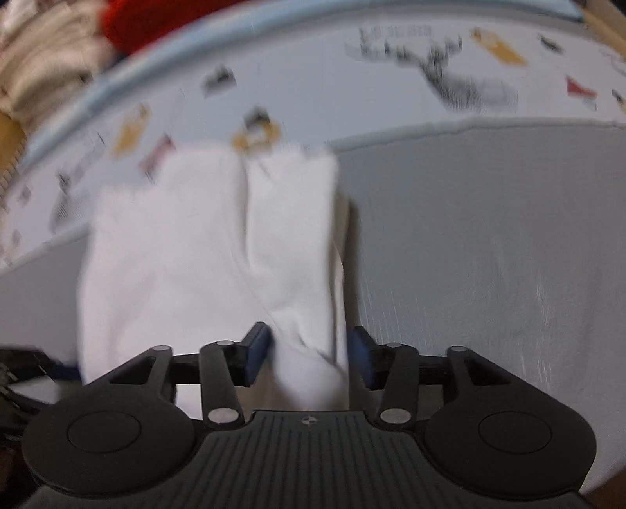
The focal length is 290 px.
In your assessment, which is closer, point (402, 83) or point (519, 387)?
point (519, 387)

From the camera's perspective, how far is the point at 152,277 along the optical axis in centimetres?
18.1

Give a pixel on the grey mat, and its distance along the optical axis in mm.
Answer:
[490,235], 200 mm

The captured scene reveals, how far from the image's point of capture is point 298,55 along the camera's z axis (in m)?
0.37

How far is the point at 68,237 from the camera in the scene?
0.32m

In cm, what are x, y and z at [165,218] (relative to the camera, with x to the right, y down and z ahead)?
(-10.7, -3.1, 19.8)

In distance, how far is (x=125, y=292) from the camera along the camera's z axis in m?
0.18

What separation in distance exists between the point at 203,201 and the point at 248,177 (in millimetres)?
36

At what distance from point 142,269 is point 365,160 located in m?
0.21

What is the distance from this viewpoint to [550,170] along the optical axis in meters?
0.21

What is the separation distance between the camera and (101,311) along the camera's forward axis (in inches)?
7.07

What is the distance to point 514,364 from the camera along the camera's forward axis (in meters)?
0.16

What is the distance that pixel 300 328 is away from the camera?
142mm

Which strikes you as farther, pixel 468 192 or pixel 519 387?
pixel 468 192

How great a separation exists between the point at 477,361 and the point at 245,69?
0.47 m

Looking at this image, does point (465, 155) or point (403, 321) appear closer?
point (403, 321)

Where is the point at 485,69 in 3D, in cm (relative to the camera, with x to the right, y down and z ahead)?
(24.1, -26.3, 28.3)

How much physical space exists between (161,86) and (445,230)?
21.58 inches
